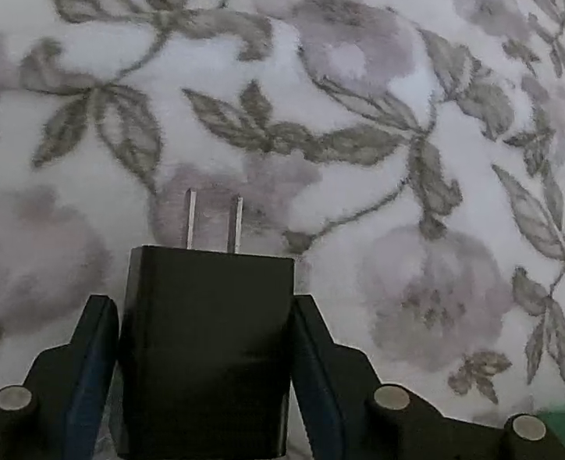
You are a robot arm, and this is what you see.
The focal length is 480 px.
How far from the camera would you say point (54, 97) is? Answer in a sentence. -> Along the camera's viewing axis, point (54, 97) is 136 millimeters out.
How distant is point (25, 265) from point (552, 389)? Answer in a sentence. -> Between point (552, 389) and point (25, 265), the distance is 226 millimeters.
90 millimeters: is point (514, 288) farther than that from the camera? -> yes
